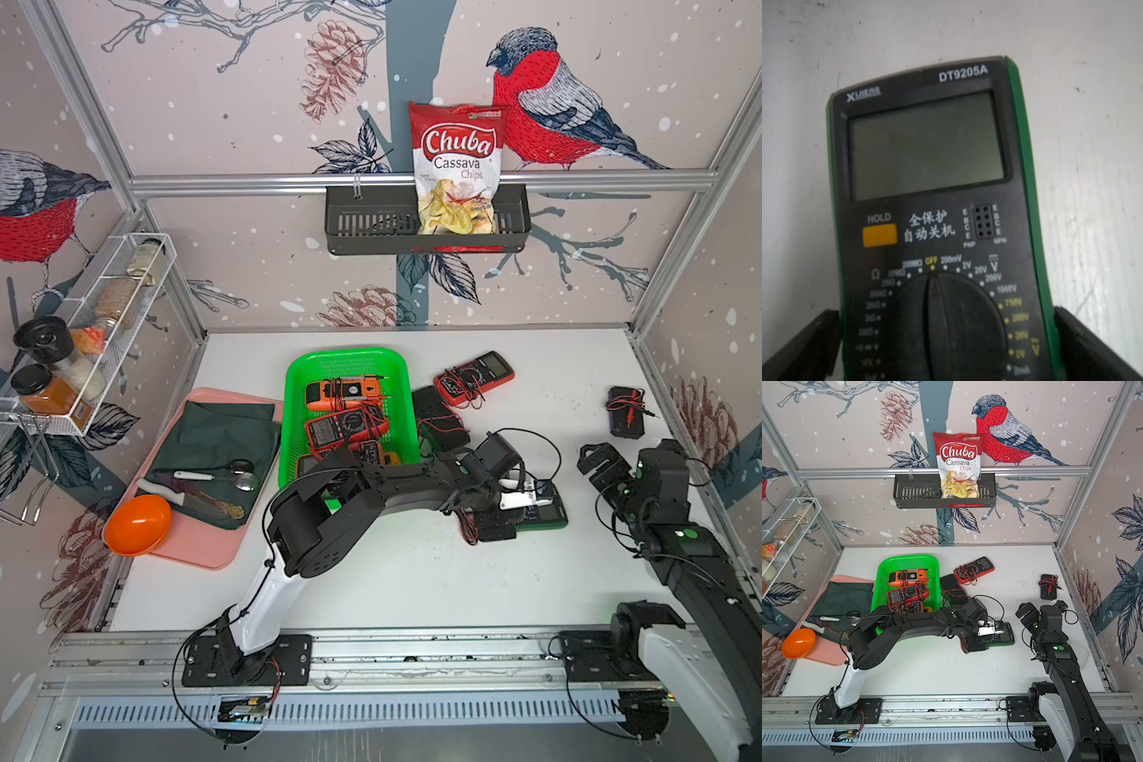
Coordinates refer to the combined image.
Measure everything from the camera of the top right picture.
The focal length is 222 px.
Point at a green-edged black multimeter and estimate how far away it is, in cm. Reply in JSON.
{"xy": [926, 146], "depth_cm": 9.0}
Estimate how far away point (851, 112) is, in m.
0.095
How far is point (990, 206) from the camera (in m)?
0.082
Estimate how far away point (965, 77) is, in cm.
9.0
